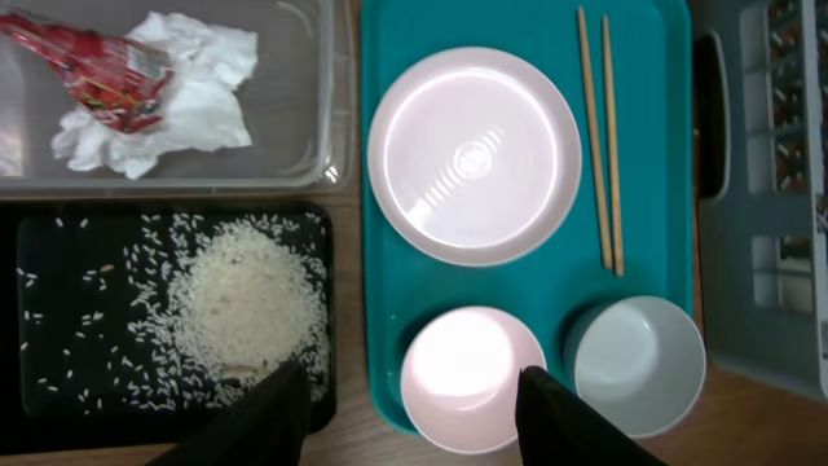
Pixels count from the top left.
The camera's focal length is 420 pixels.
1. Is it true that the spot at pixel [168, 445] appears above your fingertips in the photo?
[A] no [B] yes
A
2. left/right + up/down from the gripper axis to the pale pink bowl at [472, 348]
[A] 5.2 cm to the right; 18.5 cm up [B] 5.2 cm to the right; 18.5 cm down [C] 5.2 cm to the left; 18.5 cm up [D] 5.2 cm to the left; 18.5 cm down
B
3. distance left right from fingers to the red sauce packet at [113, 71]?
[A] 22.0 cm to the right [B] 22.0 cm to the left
B
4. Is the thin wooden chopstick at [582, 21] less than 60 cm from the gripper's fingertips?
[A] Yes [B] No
A
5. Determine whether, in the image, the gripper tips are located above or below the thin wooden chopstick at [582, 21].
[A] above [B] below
B
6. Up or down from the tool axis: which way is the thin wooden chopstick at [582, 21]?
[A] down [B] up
B
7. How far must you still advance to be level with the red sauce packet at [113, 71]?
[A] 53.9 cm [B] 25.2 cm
B
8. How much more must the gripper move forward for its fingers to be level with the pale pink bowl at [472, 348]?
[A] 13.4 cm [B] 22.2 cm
B
